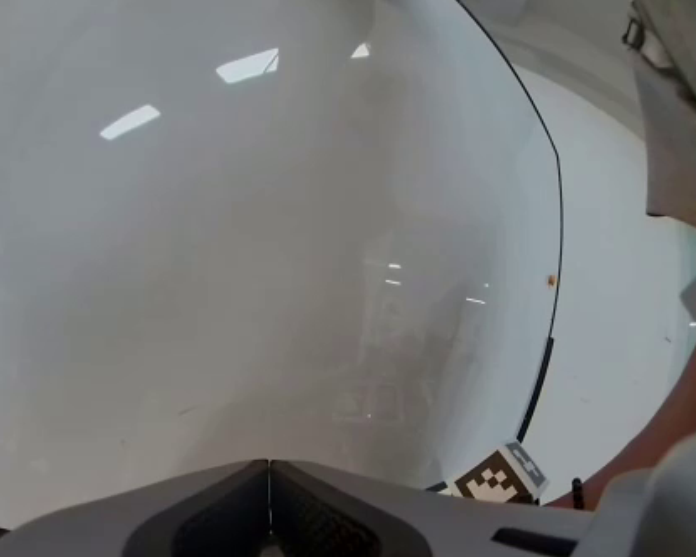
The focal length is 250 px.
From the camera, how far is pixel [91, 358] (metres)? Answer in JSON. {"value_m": 0.087}
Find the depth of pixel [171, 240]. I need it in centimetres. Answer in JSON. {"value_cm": 11.9}
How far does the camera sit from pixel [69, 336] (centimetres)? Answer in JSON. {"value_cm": 8.0}
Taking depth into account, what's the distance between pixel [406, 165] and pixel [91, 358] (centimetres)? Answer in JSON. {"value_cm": 28.1}
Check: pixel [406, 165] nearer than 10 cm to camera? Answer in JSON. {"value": false}
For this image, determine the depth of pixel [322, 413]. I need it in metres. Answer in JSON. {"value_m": 0.183}
